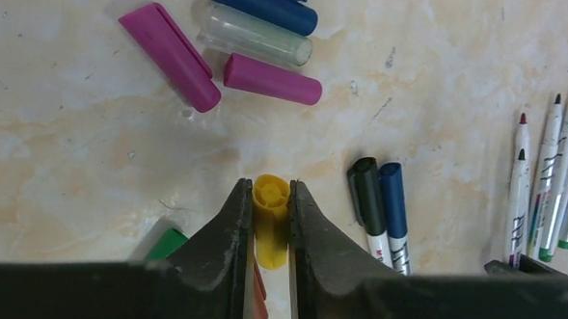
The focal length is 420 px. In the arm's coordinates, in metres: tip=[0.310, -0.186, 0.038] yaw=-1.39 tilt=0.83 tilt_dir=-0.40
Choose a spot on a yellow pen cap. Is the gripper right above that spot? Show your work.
Yellow pen cap: pixel (272, 210)
Where the gripper would land: (241, 174)
Error right in the image ≈ -0.011 m (measured in the arm's xy plane; from this camera angle, the point appears right of the landing spot)
Error up in the image ≈ 0.001 m
Image right, in the arm's axes = (cos(yaw), sin(yaw)) = (cos(-1.39), sin(-1.39)) = (0.180, -0.984)
Image up, in the arm's axes = (-sin(yaw), cos(yaw)) = (0.984, 0.180)
Move = error right × image right + error up × image up = -0.011 × (0.180, -0.984) + 0.001 × (0.984, 0.180) = (-0.001, 0.011) m
Target = tip + move = (0.310, -0.186) + (-0.001, 0.011) = (0.309, -0.175) m
Distance to move = √((-0.001)² + 0.011²) = 0.011 m
Lined up (within 0.02 m)? 0.011 < 0.02, so yes
